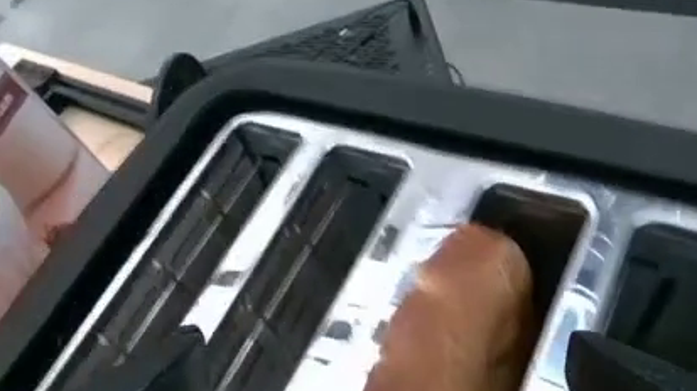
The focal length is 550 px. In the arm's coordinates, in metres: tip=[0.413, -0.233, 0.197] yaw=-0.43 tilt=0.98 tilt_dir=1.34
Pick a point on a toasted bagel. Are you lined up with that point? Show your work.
Toasted bagel: at (444, 359)
Going straight down, the gripper lands at: (405, 381)
Offset right in the picture ≈ 0.008 m
Offset up in the picture ≈ 0.004 m
Picture right, in the arm's axes = (cos(yaw), sin(yaw)) = (cos(-0.43), sin(-0.43)) = (0.909, -0.417)
Picture up, in the arm's axes = (-sin(yaw), cos(yaw)) = (0.417, 0.909)
Move = offset right × picture right + offset up × picture up = 0.008 × (0.909, -0.417) + 0.004 × (0.417, 0.909) = (0.009, 0.000) m
Target = tip + move = (0.413, -0.233) + (0.009, 0.000) = (0.422, -0.233) m
Distance to move = √(0.009² + 0.000²) = 0.009 m
Lined up (within 0.02 m)? 0.009 < 0.02, so yes
